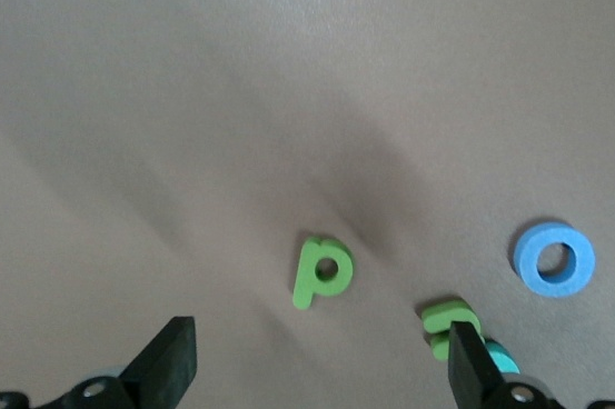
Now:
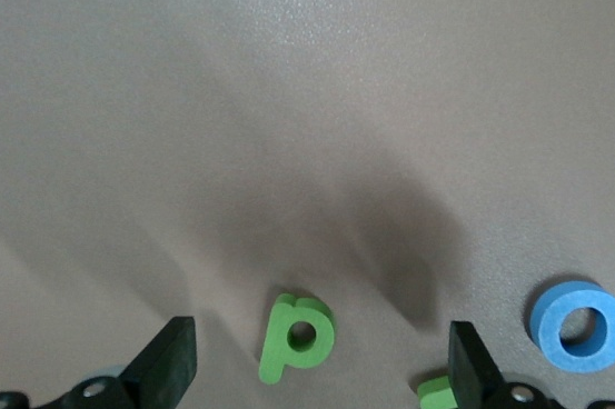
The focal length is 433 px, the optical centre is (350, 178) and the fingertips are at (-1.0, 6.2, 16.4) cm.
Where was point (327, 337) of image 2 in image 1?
[347, 270]
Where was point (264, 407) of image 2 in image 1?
[297, 329]
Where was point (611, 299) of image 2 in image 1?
[579, 236]
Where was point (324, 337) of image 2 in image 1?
[344, 270]
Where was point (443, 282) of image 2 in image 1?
[440, 227]
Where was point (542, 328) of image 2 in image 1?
[522, 260]
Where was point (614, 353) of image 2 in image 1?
[582, 280]
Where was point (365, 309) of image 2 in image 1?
[378, 248]
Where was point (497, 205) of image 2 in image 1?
[483, 161]
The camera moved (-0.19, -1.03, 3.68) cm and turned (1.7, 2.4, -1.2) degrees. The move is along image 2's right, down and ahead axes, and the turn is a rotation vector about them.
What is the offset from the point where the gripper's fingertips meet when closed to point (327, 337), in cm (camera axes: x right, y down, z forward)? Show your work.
In image 1: (347, 270)
Lens distortion: small
Corrected for the turn = (347, 270) rotated by (-1.7, -2.4, 1.2) degrees = (327, 283)
Disparity in y = 283 - 337 = -54 px
Pixels from centre = 283 - 178 = 105 px
Depth = (focal length * move down - pixels from centre * move ahead) / disparity = (433 * (-1.03) - 105 * 3.68) / (-54) = (-445.99 - 386.4) / (-54) = -832.39 / (-54) = 15.4 cm
Right of the camera = (x - centre x) * depth / focal length = (327 - 350) * 15.4 / 433 = -0.8 cm
Down from the camera = (y - centre y) * depth / focal length = (337 - 178) * 15.4 / 433 = 5.7 cm
From the fingertips = (right, down, depth) - fingertips = (-0.8, 5.7, 15.4) - (-1.0, 6.2, 16.4) = (0.2, -0.5, -1.0) cm
Between the fingers? yes
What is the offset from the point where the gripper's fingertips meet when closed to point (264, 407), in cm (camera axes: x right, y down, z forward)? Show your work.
In image 1: (297, 329)
Lens distortion: small
Corrected for the turn = (297, 329) rotated by (-1.7, -2.4, 1.2) degrees = (274, 343)
Disparity in y = 343 - 407 = -64 px
Pixels from centre = 343 - 178 = 165 px
Depth = (focal length * move down - pixels from centre * move ahead) / disparity = (433 * (-1.03) - 165 * 3.68) / (-64) = (-445.99 - 607.2) / (-64) = -1053.19 / (-64) = 16.5 cm
Right of the camera = (x - centre x) * depth / focal length = (264 - 350) * 16.5 / 433 = -3.3 cm
Down from the camera = (y - centre y) * depth / focal length = (407 - 178) * 16.5 / 433 = 8.7 cm
From the fingertips = (right, down, depth) - fingertips = (-3.3, 8.7, 16.5) - (-1.0, 6.2, 16.4) = (-2.3, 2.5, 0.1) cm
Between the fingers? no
